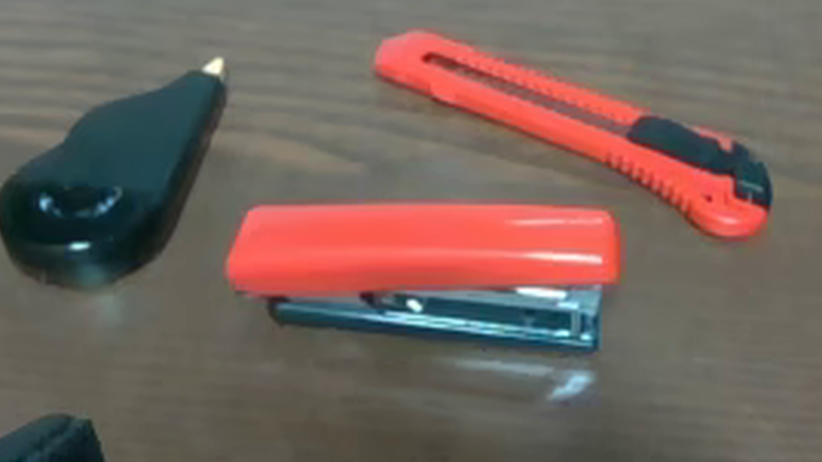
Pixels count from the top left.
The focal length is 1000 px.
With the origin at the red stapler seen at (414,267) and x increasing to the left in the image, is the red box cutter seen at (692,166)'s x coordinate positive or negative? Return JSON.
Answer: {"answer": "negative"}
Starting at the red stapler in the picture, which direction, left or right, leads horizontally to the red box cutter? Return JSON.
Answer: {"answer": "right"}
